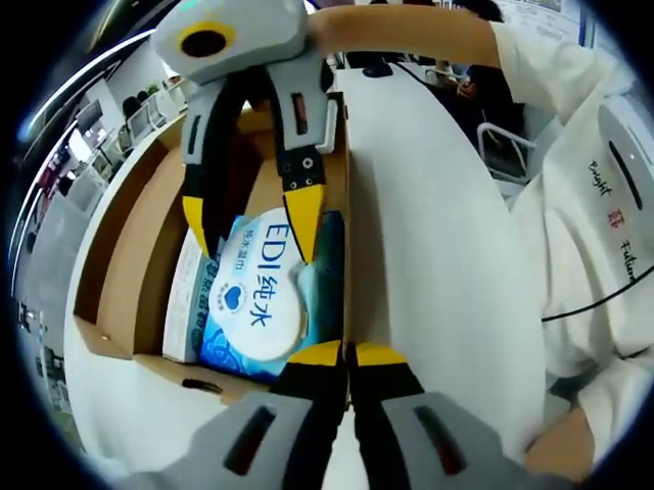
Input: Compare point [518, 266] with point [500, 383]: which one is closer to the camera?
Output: Point [500, 383].
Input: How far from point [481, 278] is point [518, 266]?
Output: 0.059 m.
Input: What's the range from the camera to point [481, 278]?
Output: 0.183 m.
